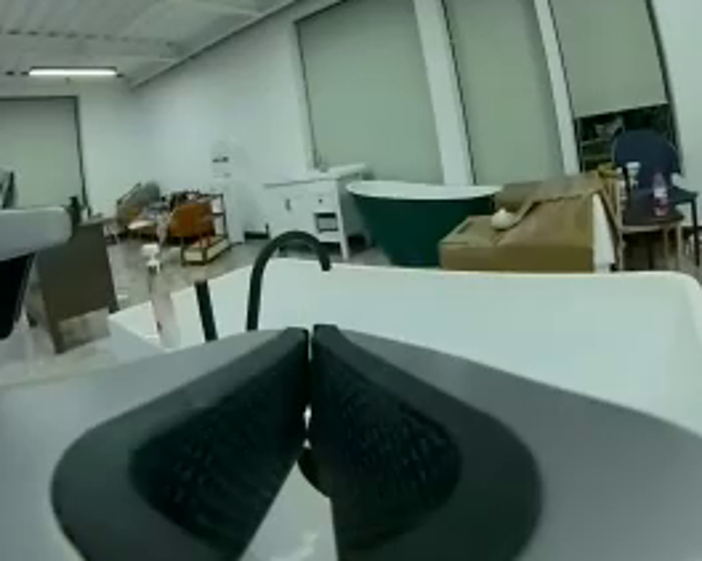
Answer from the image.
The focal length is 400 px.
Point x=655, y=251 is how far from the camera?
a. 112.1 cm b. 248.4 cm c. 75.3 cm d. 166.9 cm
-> b
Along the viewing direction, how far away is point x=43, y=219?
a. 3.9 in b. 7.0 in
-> b
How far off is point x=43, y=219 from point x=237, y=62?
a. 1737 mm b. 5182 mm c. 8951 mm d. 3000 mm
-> b
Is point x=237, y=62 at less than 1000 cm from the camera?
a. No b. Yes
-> b
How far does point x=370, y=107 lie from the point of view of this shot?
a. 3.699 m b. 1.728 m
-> a
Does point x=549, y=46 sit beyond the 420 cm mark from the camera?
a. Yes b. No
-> b
